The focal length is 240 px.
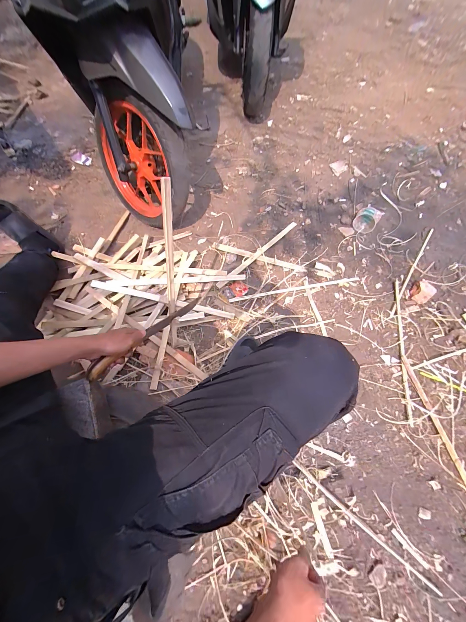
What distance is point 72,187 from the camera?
1.272 m

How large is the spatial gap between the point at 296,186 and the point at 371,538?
4.646 ft

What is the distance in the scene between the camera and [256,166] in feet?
4.454

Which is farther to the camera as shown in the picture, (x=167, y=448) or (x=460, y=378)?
(x=460, y=378)

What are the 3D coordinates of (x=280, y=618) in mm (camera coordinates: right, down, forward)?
(62, 401, 317)

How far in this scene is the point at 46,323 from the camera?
0.811m

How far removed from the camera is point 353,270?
1.036 meters

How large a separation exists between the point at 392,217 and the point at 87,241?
1432 millimetres

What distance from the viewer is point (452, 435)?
72.9 centimetres

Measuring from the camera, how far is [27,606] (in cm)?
23.9

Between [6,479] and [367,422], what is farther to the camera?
[367,422]

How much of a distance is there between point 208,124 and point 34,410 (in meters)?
1.740

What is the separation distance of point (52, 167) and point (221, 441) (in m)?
1.711

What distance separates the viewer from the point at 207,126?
152.9cm

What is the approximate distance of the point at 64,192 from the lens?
124.5cm

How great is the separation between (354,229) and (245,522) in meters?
1.194

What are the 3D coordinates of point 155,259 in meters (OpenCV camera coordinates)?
(-0.308, -0.204, 0.961)

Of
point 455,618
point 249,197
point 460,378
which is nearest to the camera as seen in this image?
point 455,618

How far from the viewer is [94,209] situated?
3.924 feet

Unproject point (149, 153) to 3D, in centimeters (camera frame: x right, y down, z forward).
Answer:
(-31.3, -58.7, 90.7)

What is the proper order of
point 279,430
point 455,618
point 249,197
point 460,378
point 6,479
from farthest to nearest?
point 249,197 > point 460,378 > point 455,618 > point 6,479 > point 279,430

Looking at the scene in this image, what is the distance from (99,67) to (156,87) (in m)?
0.209
